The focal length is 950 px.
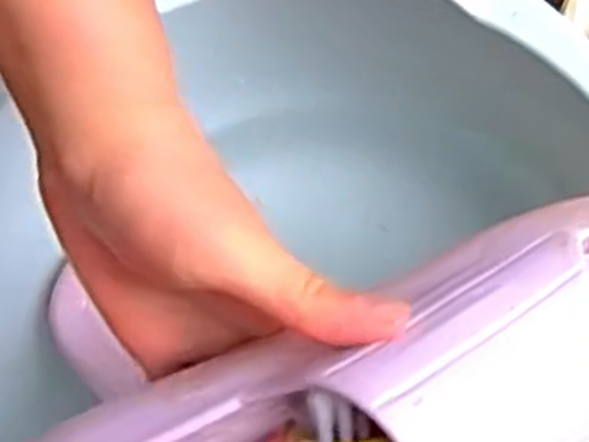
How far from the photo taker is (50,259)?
19.52 inches

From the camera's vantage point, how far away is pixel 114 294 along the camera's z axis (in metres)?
0.343

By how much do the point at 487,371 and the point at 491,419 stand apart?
1.3 cm

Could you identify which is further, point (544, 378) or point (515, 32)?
point (515, 32)

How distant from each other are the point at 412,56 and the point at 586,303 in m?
0.187

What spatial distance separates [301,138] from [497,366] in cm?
27.1

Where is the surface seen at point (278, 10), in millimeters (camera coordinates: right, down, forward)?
(-7, -94, 428)

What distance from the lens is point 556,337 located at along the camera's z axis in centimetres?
28.0

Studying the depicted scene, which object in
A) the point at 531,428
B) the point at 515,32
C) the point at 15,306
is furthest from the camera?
the point at 15,306

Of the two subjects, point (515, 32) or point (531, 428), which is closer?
point (531, 428)

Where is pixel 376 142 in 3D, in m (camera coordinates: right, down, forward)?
(0.044, -0.042, 0.510)

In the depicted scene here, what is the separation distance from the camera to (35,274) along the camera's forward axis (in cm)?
49.4

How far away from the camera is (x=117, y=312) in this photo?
347 millimetres

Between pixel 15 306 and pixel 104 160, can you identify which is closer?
pixel 104 160

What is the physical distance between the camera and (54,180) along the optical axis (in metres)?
0.323

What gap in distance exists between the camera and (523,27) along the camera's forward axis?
15.37 inches

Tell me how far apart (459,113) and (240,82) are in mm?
111

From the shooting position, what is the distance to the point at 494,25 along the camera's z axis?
15.41 inches

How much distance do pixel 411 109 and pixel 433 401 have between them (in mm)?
241

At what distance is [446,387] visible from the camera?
0.869 ft

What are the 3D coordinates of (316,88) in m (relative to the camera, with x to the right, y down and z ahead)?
(0.011, -0.067, 0.483)

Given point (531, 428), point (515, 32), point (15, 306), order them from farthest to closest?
point (15, 306)
point (515, 32)
point (531, 428)

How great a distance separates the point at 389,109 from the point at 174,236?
0.719ft
